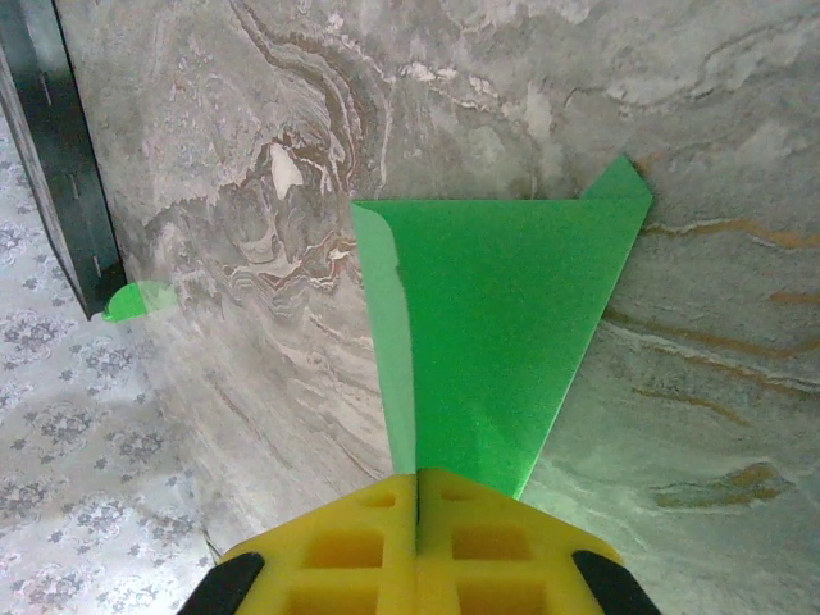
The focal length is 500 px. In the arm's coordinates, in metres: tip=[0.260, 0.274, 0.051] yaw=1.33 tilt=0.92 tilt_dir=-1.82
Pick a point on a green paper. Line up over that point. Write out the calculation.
Green paper: pixel (488, 294)
Spot straight below the gripper: (490, 453)
Offset right in the picture ≈ -0.002 m
Offset up in the picture ≈ 0.036 m
Picture right, in the arm's axes = (cos(yaw), sin(yaw)) = (cos(1.33), sin(1.33)) = (0.238, 0.971)
Picture up, in the arm's axes = (-sin(yaw), cos(yaw)) = (-0.971, 0.238)
Move = offset right * picture right + offset up * picture up = -0.002 * (0.238, 0.971) + 0.036 * (-0.971, 0.238) = (-0.035, 0.007) m
Target = tip + move = (0.260, 0.274) + (-0.035, 0.007) = (0.225, 0.281) m
Distance to move = sqrt((-0.035)^2 + 0.007^2) = 0.036 m
Lined up before moving (within 0.02 m)? 0.036 >= 0.02, so no
